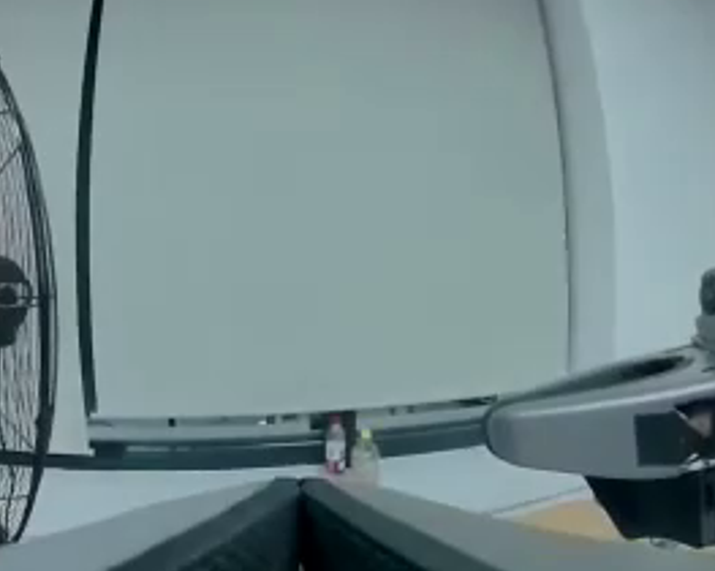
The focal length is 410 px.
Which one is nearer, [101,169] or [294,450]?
[101,169]

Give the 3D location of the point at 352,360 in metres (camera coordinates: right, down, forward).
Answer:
(-0.016, 0.248, 1.348)

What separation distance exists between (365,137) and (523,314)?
0.862 metres

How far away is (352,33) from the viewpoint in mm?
1318

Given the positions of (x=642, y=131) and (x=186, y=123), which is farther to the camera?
(x=642, y=131)

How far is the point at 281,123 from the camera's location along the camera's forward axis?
1.263 m

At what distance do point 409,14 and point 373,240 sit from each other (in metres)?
0.867

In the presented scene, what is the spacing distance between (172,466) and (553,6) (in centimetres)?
236.4

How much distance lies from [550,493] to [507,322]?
24.03 inches

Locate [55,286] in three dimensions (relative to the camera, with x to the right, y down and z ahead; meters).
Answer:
(-0.942, 0.006, 1.083)

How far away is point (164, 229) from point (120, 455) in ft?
2.809

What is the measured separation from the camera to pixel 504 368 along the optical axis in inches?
59.16

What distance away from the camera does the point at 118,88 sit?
1.118 metres

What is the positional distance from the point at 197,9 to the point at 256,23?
215 millimetres

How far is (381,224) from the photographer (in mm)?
1359

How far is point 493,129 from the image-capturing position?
146.6 cm

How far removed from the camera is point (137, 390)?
116.9 cm

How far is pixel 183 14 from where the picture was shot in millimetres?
1165

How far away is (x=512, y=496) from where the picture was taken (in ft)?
4.037

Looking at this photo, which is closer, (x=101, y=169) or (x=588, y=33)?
(x=101, y=169)

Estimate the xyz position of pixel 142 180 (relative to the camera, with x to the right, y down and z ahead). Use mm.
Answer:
(-667, -333, 1154)
